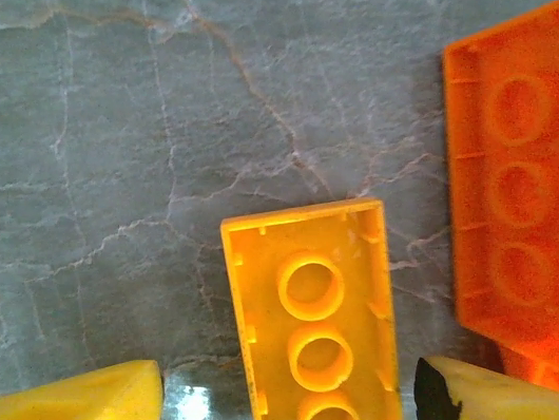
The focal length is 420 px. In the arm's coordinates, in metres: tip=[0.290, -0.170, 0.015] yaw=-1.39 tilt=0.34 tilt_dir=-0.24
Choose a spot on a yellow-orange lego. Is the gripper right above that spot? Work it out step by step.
Yellow-orange lego: at (315, 341)
Going straight down, the gripper lands at: (283, 379)
Gap right in the picture ≈ 0.007 m
Gap up in the picture ≈ 0.009 m
Picture right, in the arm's axes = (cos(yaw), sin(yaw)) = (cos(-1.39), sin(-1.39)) = (0.180, -0.984)
Picture up, in the arm's axes = (-sin(yaw), cos(yaw)) = (0.984, 0.180)
Move = gap right × picture right + gap up × picture up = 0.007 × (0.180, -0.984) + 0.009 × (0.984, 0.180) = (0.010, -0.005) m
Goal = tip + move = (0.290, -0.170) + (0.010, -0.005) = (0.300, -0.175) m
Length of the move = √(0.010² + (-0.005)²) = 0.011 m
Lined up (within 0.02 m)? 0.011 < 0.02, so yes
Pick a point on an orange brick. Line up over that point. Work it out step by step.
Orange brick: at (537, 214)
Going straight down, the gripper lands at: (283, 379)
Gap right in the picture ≈ 0.050 m
Gap up in the picture ≈ 0.037 m
Picture right, in the arm's axes = (cos(yaw), sin(yaw)) = (cos(-1.39), sin(-1.39)) = (0.180, -0.984)
Picture up, in the arm's axes = (-sin(yaw), cos(yaw)) = (0.984, 0.180)
Move = gap right × picture right + gap up × picture up = 0.050 × (0.180, -0.984) + 0.037 × (0.984, 0.180) = (0.045, -0.043) m
Goal = tip + move = (0.290, -0.170) + (0.045, -0.043) = (0.335, -0.213) m
Length of the move = √(0.045² + (-0.043)²) = 0.062 m
Lined up before the move (within 0.02 m)? 0.062 ≥ 0.02, so no
